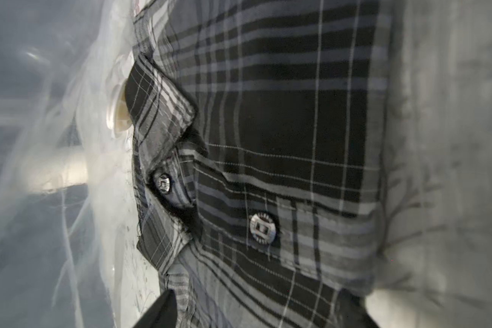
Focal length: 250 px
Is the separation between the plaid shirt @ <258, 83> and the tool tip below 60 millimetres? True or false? False
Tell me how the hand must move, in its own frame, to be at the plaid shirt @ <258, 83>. Left by 2 millimetres, up by 67 millimetres, forward by 50 millimetres
